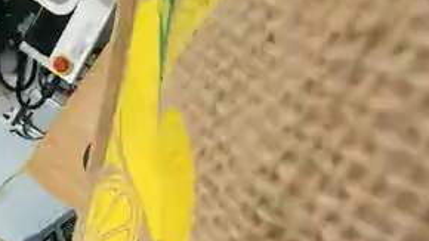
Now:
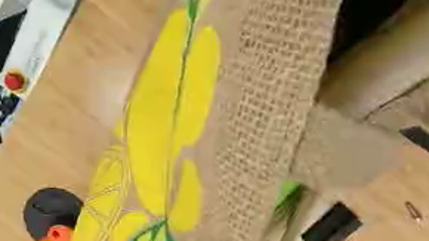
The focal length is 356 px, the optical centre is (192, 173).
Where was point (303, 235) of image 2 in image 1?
hidden
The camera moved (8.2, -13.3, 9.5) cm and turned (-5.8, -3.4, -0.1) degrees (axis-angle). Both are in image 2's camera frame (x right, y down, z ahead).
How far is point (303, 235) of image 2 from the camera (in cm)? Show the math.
In image 1: hidden, so can't triangulate
Depth ≈ 41.3 cm
